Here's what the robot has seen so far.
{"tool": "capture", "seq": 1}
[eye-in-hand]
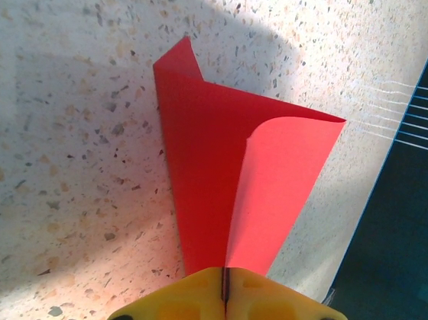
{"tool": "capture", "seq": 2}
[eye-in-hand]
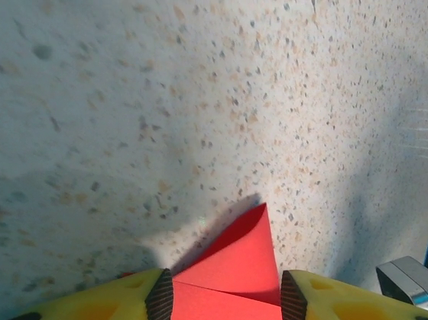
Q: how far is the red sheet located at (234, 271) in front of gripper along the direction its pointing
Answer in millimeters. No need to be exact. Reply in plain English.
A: The approach depth from the fingertips to the red sheet located at (234, 271) is about 19 millimeters.
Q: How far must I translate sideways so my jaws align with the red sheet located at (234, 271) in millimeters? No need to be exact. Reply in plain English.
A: I need to move sideways to line up with the red sheet located at (234, 271), and the move is 3 millimeters right.
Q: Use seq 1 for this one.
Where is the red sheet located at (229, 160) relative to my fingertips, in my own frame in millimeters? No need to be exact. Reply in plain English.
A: Reaching the red sheet located at (229, 160) means the fingers travel 1 millimeter right, 41 millimeters up and 3 millimeters forward.
